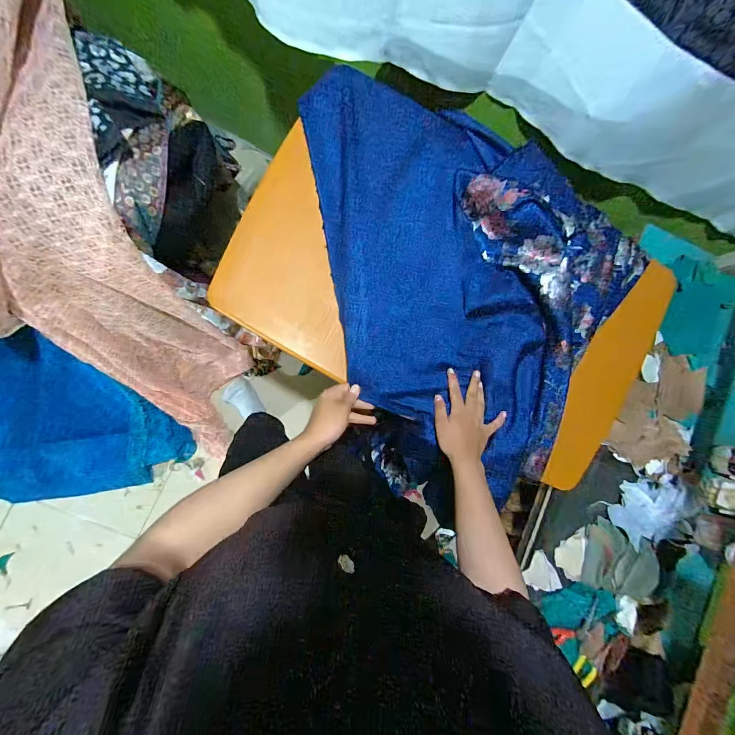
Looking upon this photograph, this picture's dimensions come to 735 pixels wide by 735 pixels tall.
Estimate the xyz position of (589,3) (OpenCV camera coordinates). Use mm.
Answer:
(327, -536, 493)

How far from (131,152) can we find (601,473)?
112.5cm

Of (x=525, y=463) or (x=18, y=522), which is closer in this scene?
(x=525, y=463)

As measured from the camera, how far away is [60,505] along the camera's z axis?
46.40 inches

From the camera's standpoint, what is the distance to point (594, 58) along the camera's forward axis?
1.786ft

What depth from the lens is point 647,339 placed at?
0.621 meters

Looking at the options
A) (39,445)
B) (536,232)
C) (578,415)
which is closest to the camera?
(536,232)

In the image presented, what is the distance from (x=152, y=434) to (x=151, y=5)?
45.35 inches

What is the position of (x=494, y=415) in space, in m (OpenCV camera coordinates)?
(0.213, 0.080, 0.561)

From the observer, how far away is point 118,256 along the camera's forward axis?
0.653 metres

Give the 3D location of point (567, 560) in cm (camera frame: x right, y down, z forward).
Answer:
(42.1, 40.7, 70.3)

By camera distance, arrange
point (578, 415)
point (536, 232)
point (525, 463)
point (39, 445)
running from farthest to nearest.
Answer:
point (39, 445) > point (578, 415) > point (525, 463) > point (536, 232)

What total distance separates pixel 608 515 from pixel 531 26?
36.06 inches

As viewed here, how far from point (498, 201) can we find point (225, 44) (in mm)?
903

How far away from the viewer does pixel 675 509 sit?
706 mm

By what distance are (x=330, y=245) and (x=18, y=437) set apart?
131.3cm

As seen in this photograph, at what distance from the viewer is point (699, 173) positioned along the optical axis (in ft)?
2.195

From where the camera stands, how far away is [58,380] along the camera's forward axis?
111.1cm

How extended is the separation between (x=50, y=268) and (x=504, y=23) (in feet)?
3.006

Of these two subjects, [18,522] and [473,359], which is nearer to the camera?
[473,359]

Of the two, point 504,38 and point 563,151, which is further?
point 563,151

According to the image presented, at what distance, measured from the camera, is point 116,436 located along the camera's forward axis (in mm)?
1112

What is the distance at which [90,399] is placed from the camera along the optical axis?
1.123 m
